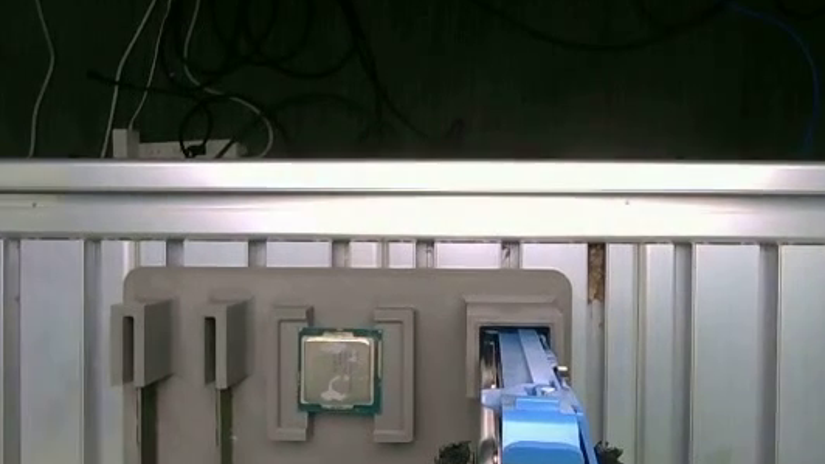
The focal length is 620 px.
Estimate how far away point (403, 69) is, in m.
1.13
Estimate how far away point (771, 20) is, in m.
1.11
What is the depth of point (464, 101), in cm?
112.5
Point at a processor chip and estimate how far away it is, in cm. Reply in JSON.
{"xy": [338, 357], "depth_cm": 26.9}
